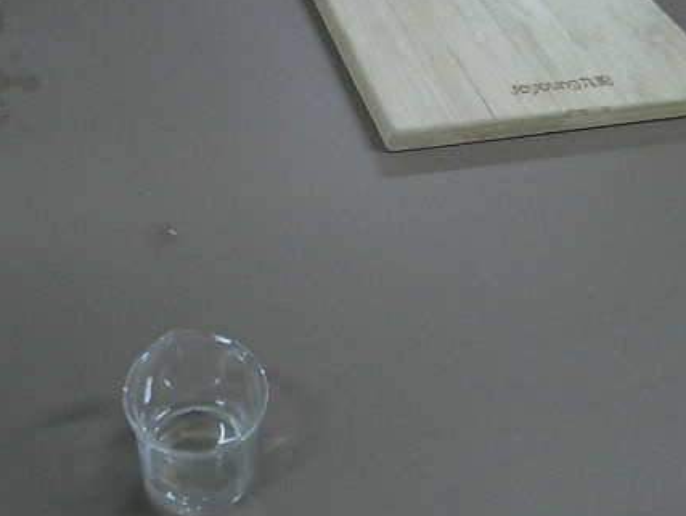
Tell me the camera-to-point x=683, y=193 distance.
roughly 44.8 cm
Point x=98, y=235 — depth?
roughly 36.9 cm
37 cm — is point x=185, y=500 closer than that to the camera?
yep
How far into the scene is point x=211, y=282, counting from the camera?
roughly 36.0 cm
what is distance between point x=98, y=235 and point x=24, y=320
roughly 6.0 cm
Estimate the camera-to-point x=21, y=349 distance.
roughly 32.1 cm
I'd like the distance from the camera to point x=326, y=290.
roughly 36.7 cm
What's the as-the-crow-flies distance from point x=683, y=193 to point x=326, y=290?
roughly 22.6 cm
